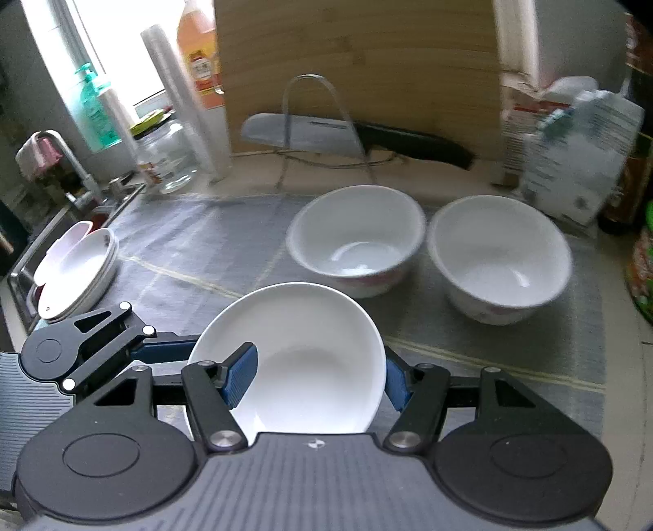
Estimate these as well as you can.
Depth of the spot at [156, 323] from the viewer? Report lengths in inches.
11.8

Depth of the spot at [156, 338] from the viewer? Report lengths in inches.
6.3

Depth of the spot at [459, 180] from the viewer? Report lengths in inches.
12.7

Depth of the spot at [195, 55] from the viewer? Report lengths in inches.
14.9

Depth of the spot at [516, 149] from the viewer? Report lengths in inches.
10.2

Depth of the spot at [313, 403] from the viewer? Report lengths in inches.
6.0

